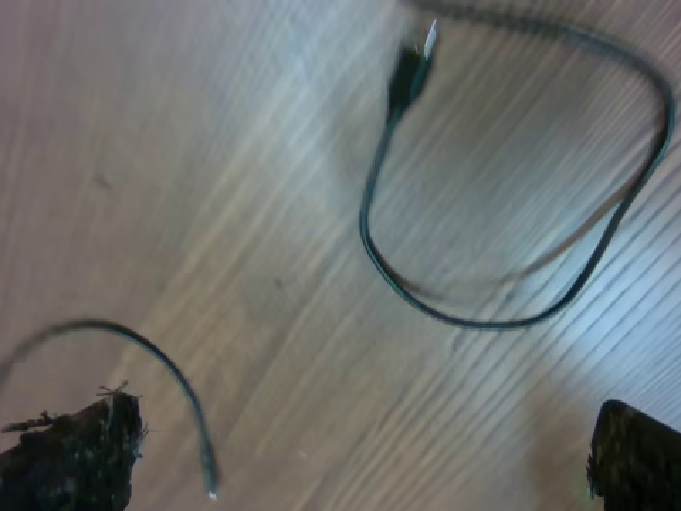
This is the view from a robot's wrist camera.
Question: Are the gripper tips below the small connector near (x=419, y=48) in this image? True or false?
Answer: true

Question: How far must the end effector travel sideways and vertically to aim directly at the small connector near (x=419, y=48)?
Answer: 2.1 centimetres right, 6.9 centimetres up

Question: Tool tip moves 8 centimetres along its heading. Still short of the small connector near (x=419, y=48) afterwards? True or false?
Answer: true

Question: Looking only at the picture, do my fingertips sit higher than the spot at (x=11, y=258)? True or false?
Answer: false

